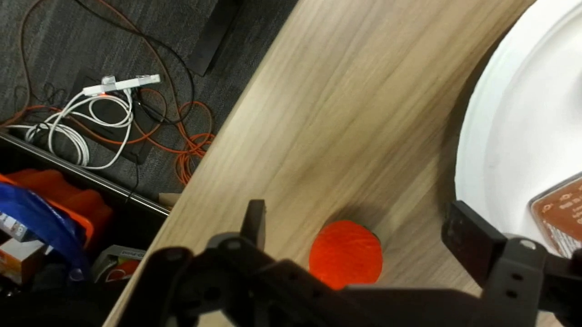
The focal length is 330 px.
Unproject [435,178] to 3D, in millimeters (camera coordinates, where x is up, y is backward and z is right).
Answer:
(-8, -209, 90)

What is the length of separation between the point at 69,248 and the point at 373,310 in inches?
47.23

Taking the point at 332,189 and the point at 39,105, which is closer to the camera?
the point at 332,189

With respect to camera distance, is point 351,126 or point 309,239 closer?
point 351,126

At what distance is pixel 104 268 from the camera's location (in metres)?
1.218

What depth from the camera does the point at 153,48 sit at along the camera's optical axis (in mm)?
1234

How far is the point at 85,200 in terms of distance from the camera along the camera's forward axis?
1.171m

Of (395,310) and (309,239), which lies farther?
(309,239)

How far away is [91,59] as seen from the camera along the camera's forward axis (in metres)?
1.257

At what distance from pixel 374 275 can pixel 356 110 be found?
96 millimetres

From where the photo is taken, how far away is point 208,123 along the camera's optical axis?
131.1 centimetres

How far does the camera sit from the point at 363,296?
0.091 metres

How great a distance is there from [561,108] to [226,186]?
20.5cm

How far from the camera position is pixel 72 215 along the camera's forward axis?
1.065 m

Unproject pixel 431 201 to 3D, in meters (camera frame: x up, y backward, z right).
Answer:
(-0.023, -0.214, 0.089)

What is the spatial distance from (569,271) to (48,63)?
160.3 cm

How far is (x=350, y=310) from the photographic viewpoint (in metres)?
0.076
